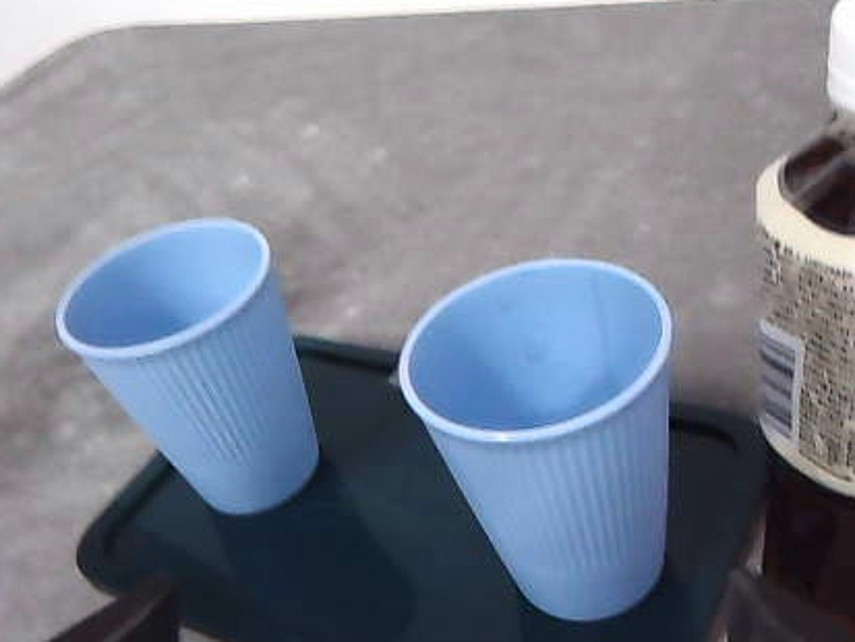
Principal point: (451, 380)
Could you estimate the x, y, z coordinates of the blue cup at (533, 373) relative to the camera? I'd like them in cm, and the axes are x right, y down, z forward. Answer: [2.9, -0.2, 33.3]
